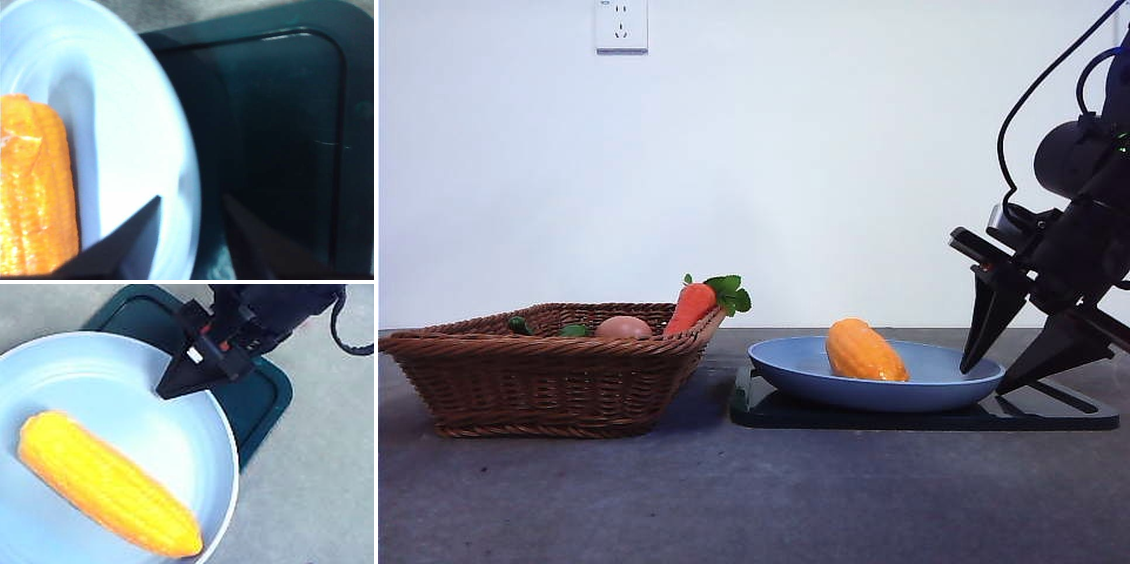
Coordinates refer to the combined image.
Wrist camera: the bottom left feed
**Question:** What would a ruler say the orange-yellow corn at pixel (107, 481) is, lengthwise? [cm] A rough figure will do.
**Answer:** 14 centimetres.

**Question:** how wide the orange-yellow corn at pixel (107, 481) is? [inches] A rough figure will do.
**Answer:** It's about 2 inches across.

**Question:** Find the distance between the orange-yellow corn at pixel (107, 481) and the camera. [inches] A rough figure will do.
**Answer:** Depth: 16 inches.

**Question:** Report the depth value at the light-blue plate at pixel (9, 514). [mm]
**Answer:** Estimated at 442 millimetres.

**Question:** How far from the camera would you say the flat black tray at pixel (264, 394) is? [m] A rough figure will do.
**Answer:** The flat black tray at pixel (264, 394) sits about 0.50 metres away.

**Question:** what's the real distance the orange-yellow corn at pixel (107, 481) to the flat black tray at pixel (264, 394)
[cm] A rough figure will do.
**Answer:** I'd say 16 centimetres.

